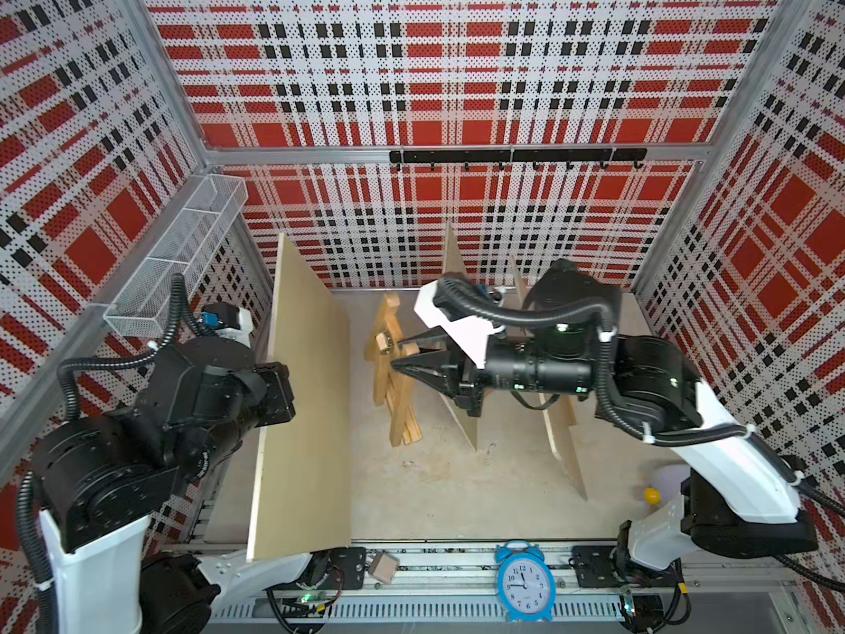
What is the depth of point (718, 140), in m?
0.874
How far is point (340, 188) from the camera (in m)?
1.003
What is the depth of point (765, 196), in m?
0.790
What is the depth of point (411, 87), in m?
0.818
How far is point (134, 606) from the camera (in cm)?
36.2
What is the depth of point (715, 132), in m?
0.884
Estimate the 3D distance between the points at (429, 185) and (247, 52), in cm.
46.3
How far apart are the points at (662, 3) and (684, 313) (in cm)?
70.1
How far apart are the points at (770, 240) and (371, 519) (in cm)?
99.4
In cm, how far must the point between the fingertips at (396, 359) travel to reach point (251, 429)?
17.6
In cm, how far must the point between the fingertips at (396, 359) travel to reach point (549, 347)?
17.9
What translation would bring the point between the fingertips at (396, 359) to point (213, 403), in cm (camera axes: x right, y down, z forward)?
-14.2, 2.8, -11.2
